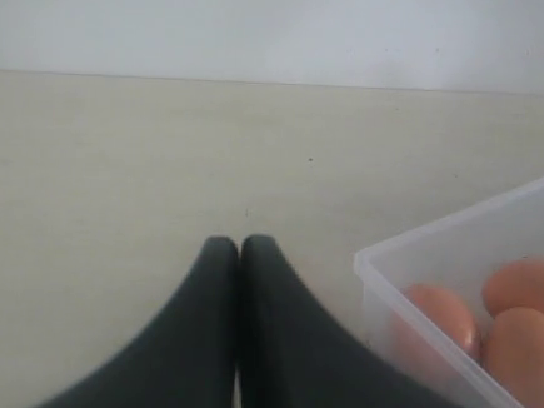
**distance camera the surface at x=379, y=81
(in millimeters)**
690 mm

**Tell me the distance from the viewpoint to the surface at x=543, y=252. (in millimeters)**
440 mm

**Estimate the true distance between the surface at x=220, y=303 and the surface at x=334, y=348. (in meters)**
0.020 m

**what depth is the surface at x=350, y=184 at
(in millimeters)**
522 mm

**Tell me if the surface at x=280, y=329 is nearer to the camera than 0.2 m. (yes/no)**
Yes

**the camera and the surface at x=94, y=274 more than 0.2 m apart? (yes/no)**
Yes

